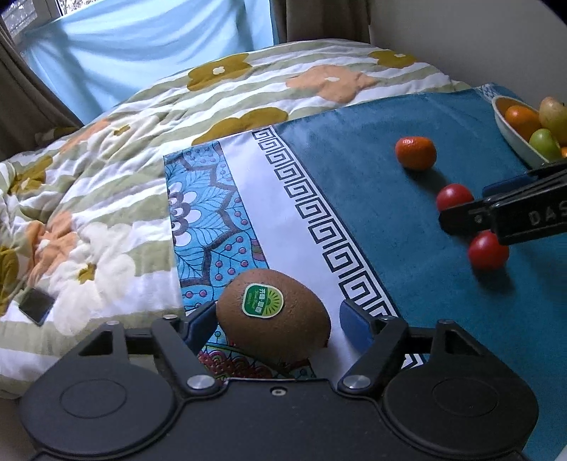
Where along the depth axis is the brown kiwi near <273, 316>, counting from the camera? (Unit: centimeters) approximately 12.1 centimeters
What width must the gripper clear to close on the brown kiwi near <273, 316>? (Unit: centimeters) approximately 6.0 centimeters
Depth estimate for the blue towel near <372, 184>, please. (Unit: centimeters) approximately 21.4 centimeters
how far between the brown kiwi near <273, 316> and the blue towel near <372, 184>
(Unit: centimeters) approximately 15.1 centimeters
